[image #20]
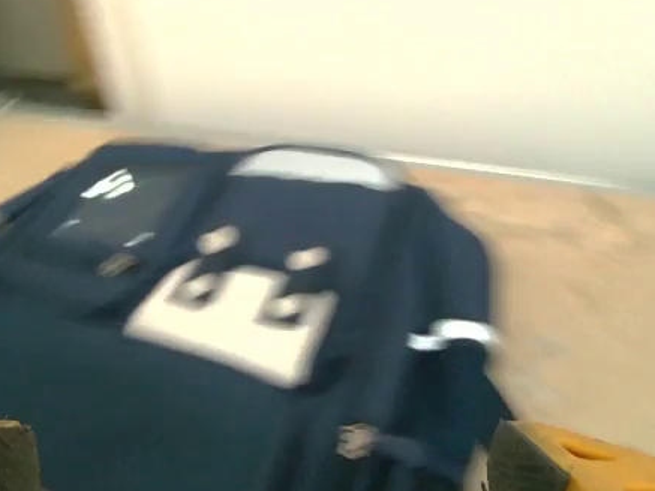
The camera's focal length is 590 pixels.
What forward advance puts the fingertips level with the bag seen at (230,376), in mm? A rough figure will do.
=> 168
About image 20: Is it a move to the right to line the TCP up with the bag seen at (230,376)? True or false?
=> false
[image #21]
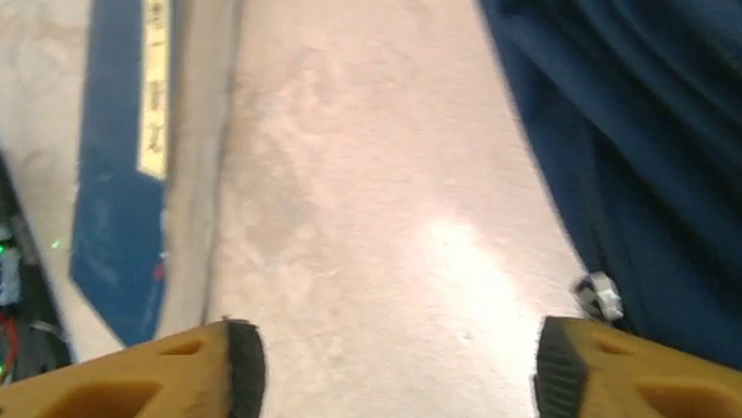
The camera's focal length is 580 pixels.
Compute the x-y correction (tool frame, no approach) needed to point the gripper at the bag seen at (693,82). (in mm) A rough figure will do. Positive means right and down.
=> (48, -38)
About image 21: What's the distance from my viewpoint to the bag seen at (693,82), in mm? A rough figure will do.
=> 95
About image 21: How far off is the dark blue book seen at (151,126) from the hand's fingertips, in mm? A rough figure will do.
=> 206
